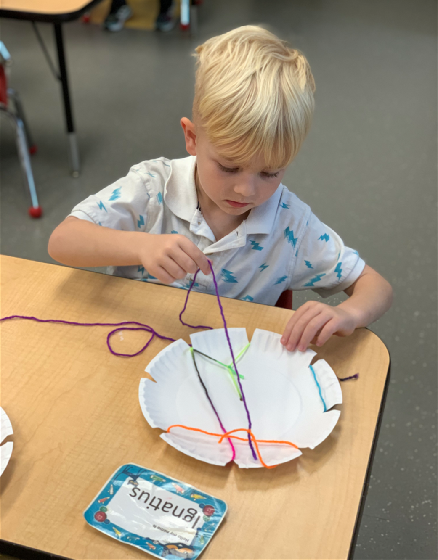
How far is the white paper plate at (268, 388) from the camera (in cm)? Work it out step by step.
Endpoints: (138, 397), (341, 397)
Actual span ≈ 24.8 cm
Span in pixels = 341 - 138 = 203 px
Focal length ≈ 560 px
Distance from the camera = focal length * actual span / span in pixels = 560 * 24.8 / 203 = 68.4 cm
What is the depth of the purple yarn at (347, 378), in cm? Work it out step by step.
Endpoints: (339, 380), (359, 375)
Actual span ≈ 2.6 cm
Span in pixels = sqrt((359 - 339)^2 + (380 - 375)^2) = 21 px
Distance from the camera = focal length * actual span / span in pixels = 560 * 2.6 / 21 = 69.3 cm
